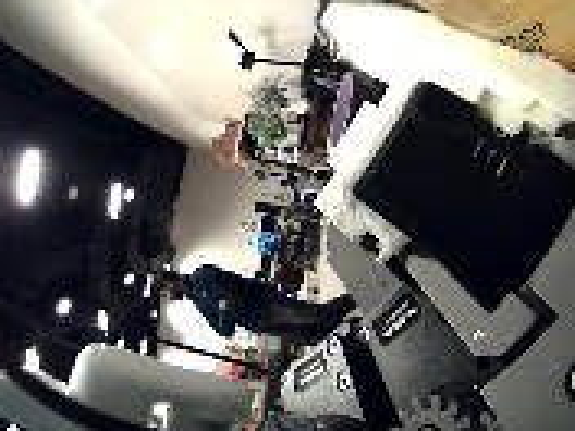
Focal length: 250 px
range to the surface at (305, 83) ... 53.8 in
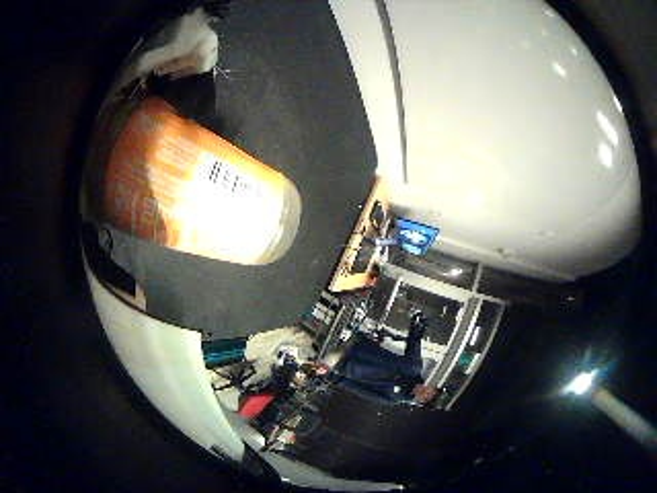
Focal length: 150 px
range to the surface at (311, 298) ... 22.4 in
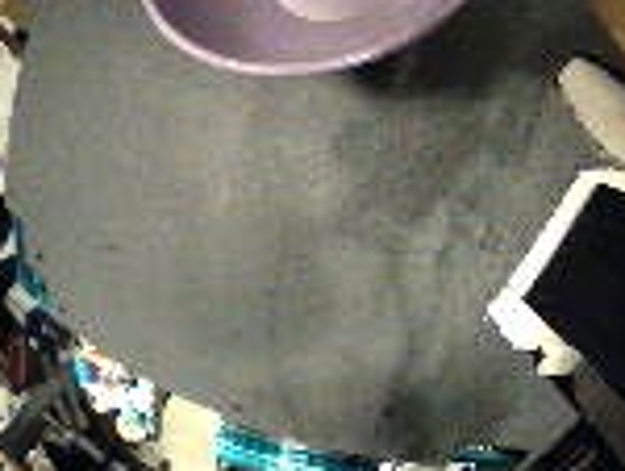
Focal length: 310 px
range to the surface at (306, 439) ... 11.0 in
